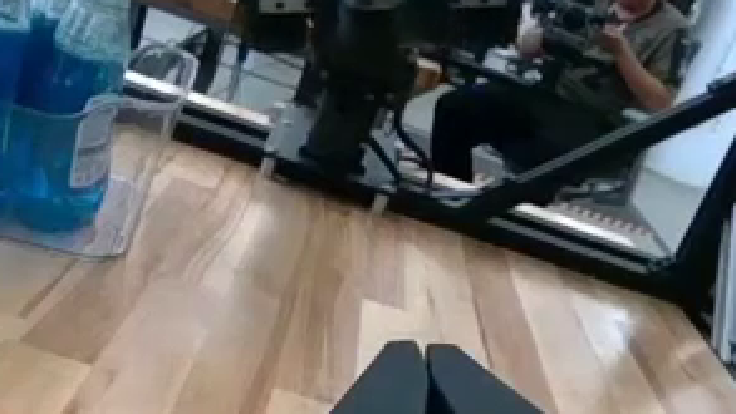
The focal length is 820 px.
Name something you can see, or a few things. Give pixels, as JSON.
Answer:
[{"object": "seated person", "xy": [619, 1]}]

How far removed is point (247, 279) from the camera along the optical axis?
0.475m

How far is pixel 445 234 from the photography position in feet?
2.135

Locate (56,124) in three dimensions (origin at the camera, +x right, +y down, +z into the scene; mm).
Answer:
(-180, -48, 471)

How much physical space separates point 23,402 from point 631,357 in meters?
0.388

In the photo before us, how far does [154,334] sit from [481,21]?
0.311m

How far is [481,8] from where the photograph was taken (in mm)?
558

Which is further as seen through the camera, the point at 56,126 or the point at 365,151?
the point at 365,151

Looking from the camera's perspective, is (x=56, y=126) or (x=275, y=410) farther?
(x=56, y=126)

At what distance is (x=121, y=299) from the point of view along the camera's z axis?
411 millimetres

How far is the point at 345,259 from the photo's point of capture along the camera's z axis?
54.5 cm

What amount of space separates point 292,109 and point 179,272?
32.6 centimetres

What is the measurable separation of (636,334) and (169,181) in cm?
35.1

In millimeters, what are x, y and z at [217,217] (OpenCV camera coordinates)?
(-101, 7, 544)

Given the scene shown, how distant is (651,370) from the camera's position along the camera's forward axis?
538 millimetres

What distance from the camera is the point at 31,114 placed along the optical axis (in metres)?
0.465

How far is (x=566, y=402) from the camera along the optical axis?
460mm

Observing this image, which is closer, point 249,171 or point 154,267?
point 154,267
